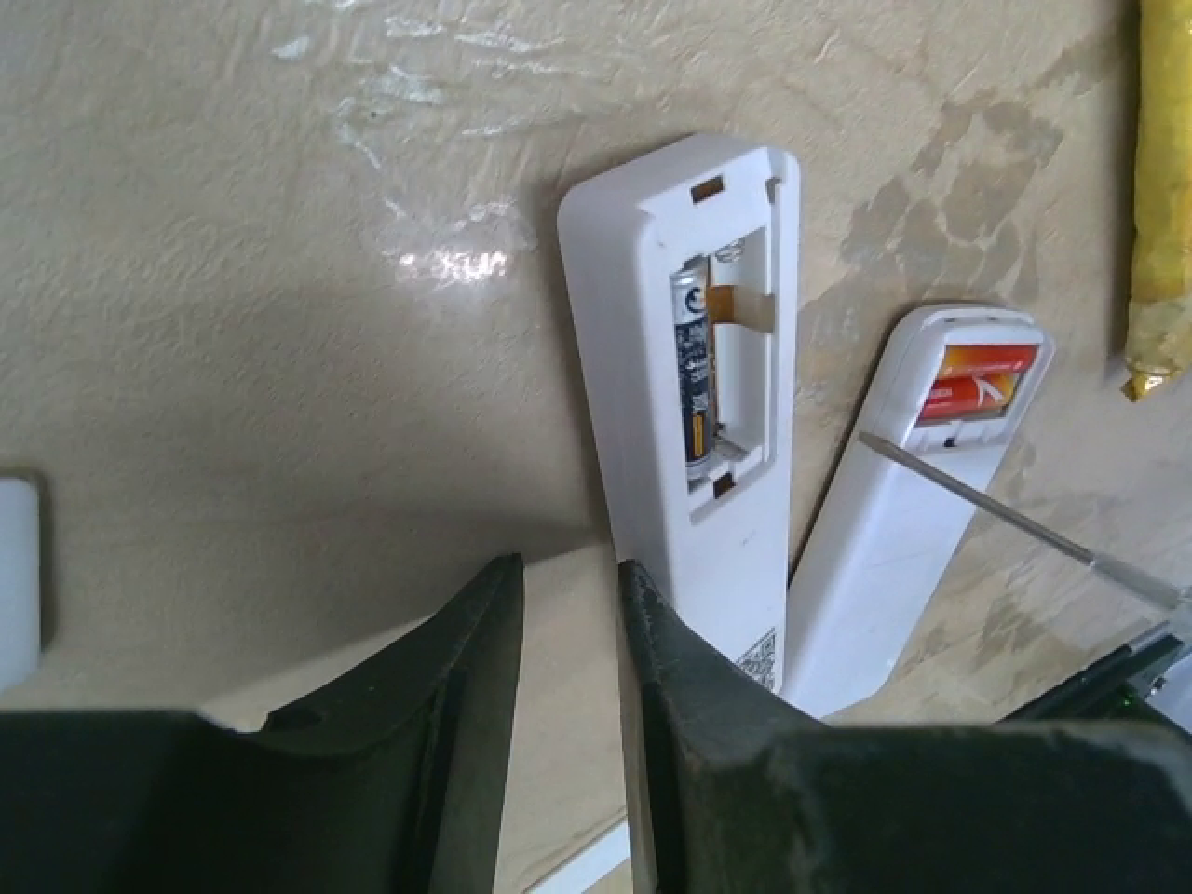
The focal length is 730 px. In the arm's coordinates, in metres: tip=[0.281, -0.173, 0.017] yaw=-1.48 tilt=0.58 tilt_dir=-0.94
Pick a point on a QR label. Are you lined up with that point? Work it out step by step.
QR label: at (758, 656)
Where the gripper would land: (551, 551)
Gap right in the picture ≈ 0.046 m
Gap up in the picture ≈ -0.037 m
Picture right, in the arm's axes = (cos(yaw), sin(yaw)) = (cos(-1.48), sin(-1.48)) = (0.091, -0.996)
Picture up, in the arm's axes = (-sin(yaw), cos(yaw)) = (0.996, 0.091)
Move = gap right × picture right + gap up × picture up = 0.046 × (0.091, -0.996) + (-0.037) × (0.996, 0.091) = (-0.033, -0.049) m
Goal = tip + move = (0.281, -0.173) + (-0.033, -0.049) = (0.248, -0.222) m
Length of the move = √((-0.033)² + (-0.049)²) = 0.059 m
Lined up (within 0.02 m)? 0.059 ≥ 0.02, so no
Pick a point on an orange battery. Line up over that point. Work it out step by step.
Orange battery: at (954, 399)
Where the gripper would land: (551, 551)
Gap right in the picture ≈ 0.105 m
Gap up in the picture ≈ 0.017 m
Picture right, in the arm's axes = (cos(yaw), sin(yaw)) = (cos(-1.48), sin(-1.48)) = (0.091, -0.996)
Picture up, in the arm's axes = (-sin(yaw), cos(yaw)) = (0.996, 0.091)
Move = gap right × picture right + gap up × picture up = 0.105 × (0.091, -0.996) + 0.017 × (0.996, 0.091) = (0.026, -0.103) m
Goal = tip + move = (0.281, -0.173) + (0.026, -0.103) = (0.307, -0.276) m
Length of the move = √(0.026² + (-0.103)²) = 0.106 m
Lined up already (within 0.02 m)? 0.106 ≥ 0.02, so no
